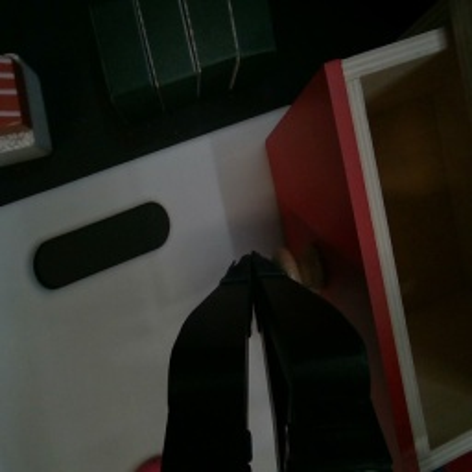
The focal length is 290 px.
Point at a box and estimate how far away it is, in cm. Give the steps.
Pixel: (122, 48)
Endpoints: (101, 65), (146, 53)
Apparent size = √((146 − 101)² + (65 − 53)²) = 47 px
Physical size ≈ 2.3 cm
Depth = focal length × physical size / apparent size = 290 × 2.3 / 47 = 14.2 cm
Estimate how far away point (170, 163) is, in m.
0.185
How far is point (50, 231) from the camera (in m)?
0.173
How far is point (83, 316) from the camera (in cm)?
17.7
